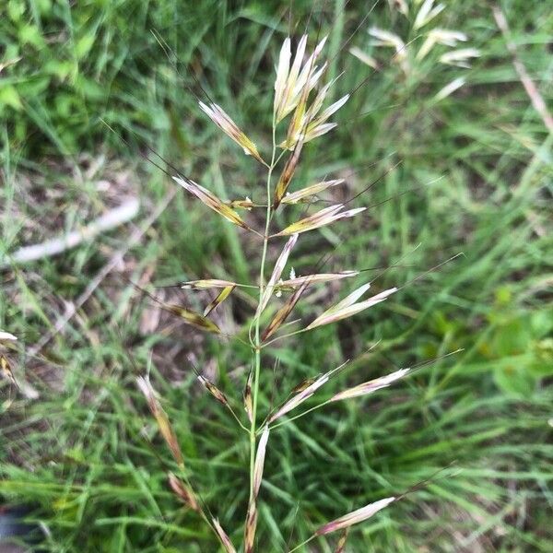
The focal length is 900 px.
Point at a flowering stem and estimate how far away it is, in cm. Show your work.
Position in the image: (258, 321)
Endpoints: (250, 500), (275, 119)
Span in pixels = √((275 - 250)² + (500 - 119)²) = 382 px
True span ≈ 6.7 cm
Distance = focal length × true span / span in pixels = 900 × 6.7 / 382 = 15.8 cm
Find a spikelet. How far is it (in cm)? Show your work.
Position in the image: (320, 219)
Endpoints: (273, 235), (366, 207)
Span in pixels = √((366 - 273)² + (235 - 207)²) = 97 px
True span ≈ 1.8 cm
Distance = focal length × true span / span in pixels = 900 × 1.8 / 97 = 16.7 cm
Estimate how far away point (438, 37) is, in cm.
23.6
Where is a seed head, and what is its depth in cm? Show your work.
Position in the image: (370, 385)
Endpoints: (330, 400), (409, 370)
Span in pixels = √((409 - 330)² + (400 - 370)²) = 85 px
True span ≈ 1.6 cm
Distance = focal length × true span / span in pixels = 900 × 1.6 / 85 = 16.9 cm
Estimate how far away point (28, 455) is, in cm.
24.9
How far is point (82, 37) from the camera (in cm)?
24.8
